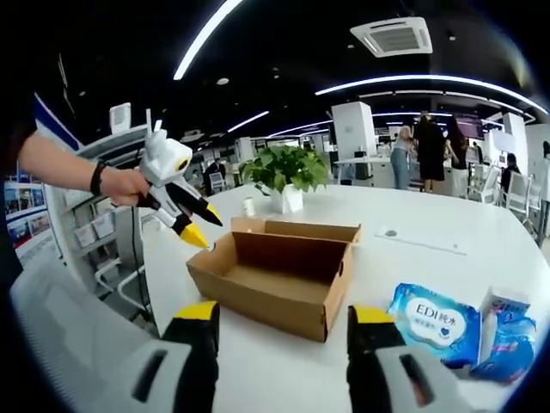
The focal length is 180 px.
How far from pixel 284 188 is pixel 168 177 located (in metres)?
0.542

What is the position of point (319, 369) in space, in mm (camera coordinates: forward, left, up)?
(176, -47, -193)

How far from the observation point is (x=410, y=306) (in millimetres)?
193

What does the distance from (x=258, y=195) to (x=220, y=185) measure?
4.257 m

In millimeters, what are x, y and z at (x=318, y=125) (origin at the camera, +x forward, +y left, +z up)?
(5636, -1236, 3383)

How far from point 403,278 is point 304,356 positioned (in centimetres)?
24.6

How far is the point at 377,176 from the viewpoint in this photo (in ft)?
9.357

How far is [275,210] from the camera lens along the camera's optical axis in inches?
33.90

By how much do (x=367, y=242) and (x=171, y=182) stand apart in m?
0.480

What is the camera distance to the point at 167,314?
29.6 cm

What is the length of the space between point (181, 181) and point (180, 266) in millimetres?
323

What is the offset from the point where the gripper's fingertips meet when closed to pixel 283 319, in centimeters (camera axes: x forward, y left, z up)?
(11.0, 1.1, -8.7)

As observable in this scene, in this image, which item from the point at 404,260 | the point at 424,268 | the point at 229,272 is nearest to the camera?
the point at 424,268

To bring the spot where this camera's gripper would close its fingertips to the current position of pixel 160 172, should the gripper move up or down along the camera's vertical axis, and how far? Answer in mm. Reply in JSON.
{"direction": "up", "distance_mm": 127}

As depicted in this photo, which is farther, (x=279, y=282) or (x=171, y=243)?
(x=171, y=243)

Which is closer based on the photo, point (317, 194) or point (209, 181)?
point (317, 194)

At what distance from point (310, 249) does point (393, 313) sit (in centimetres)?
19.8

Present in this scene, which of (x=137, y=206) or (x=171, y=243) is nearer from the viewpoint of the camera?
(x=137, y=206)

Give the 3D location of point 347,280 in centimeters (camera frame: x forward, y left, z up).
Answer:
(29.7, -11.5, -10.4)

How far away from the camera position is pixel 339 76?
9.453ft

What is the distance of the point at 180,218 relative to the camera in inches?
9.68

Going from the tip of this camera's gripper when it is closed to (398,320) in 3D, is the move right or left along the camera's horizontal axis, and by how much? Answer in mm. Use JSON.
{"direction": "right", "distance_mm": 144}

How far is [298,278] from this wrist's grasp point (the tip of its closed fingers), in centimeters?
25.3

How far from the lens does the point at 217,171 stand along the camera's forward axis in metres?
5.049

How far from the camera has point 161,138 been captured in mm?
193

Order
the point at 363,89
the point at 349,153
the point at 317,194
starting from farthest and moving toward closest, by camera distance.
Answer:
the point at 349,153
the point at 363,89
the point at 317,194

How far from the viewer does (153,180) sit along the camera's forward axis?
21.8cm
